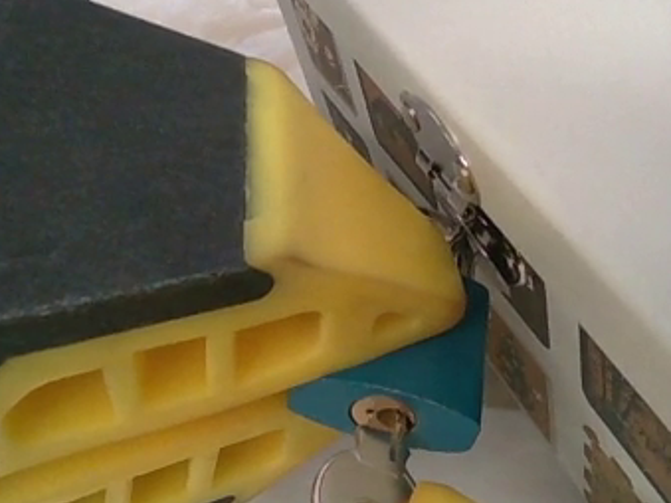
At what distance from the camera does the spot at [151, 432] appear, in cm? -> 9 centimetres
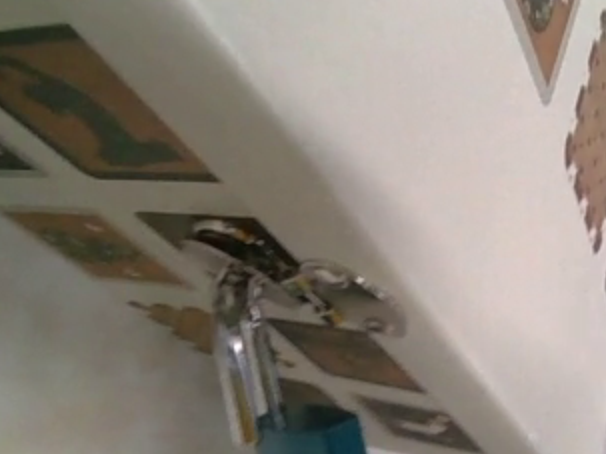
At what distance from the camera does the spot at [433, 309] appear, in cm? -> 11 centimetres
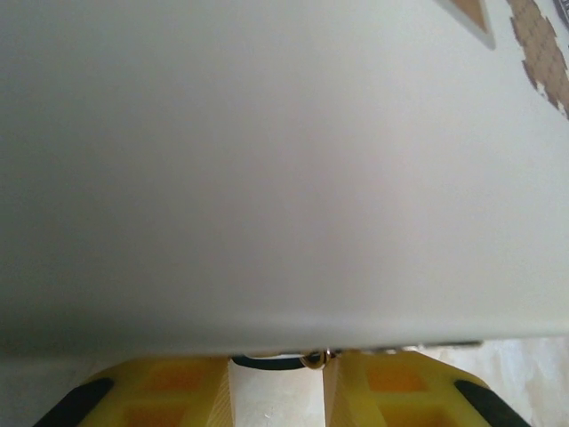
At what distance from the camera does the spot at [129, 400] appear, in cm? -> 6 centimetres
